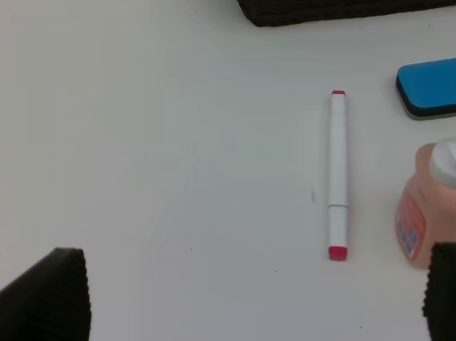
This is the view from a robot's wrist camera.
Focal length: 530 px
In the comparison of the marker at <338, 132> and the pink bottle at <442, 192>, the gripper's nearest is the pink bottle.
